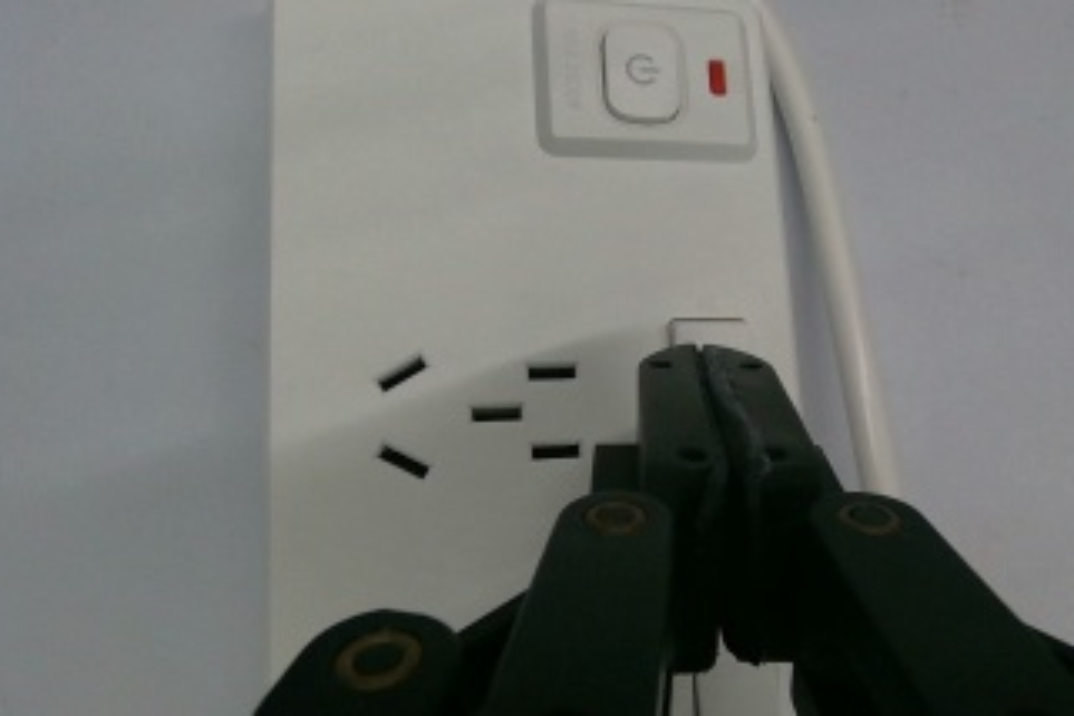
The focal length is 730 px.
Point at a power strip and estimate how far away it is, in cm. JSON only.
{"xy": [526, 222], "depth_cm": 12.0}
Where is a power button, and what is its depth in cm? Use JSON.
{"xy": [640, 48], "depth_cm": 12.7}
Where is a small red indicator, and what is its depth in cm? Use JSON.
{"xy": [714, 65], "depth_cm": 13.0}
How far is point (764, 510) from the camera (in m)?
0.077
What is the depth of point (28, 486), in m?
0.122
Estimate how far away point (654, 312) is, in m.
0.122
